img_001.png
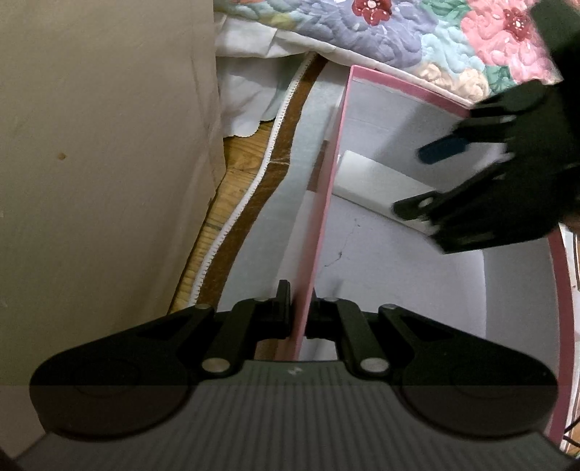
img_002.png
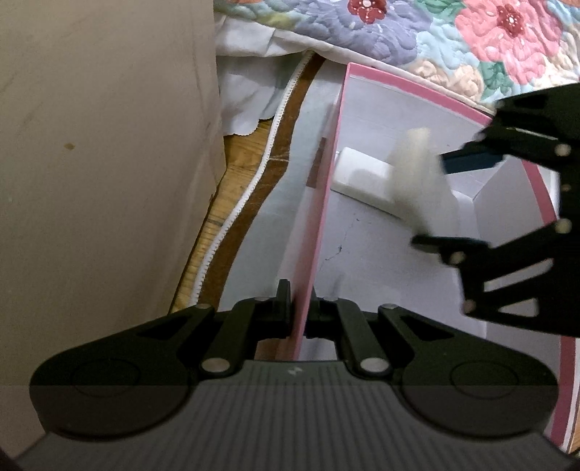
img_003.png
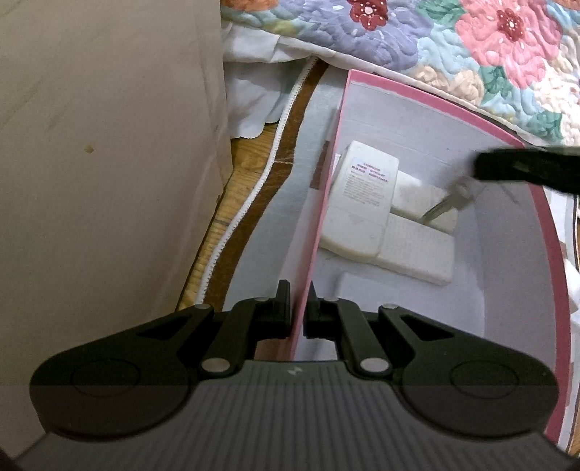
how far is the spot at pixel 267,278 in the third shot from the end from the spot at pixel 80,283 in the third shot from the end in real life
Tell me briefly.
That's roughly 14.3 cm.
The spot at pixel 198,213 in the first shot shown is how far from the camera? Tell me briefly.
It's 21.4 cm away.
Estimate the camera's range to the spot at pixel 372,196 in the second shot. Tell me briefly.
The camera is 24.3 cm from the spot at pixel 372,196 in the second shot.
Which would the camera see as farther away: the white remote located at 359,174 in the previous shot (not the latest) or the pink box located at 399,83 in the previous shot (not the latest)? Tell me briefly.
It's the white remote.
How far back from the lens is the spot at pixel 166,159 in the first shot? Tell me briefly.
Roughly 14.1 cm.
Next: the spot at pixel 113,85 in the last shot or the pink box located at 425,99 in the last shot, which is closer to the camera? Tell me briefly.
Pretty sure it's the spot at pixel 113,85 in the last shot.
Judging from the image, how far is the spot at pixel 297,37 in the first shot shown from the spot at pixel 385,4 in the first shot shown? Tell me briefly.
approx 9.1 cm
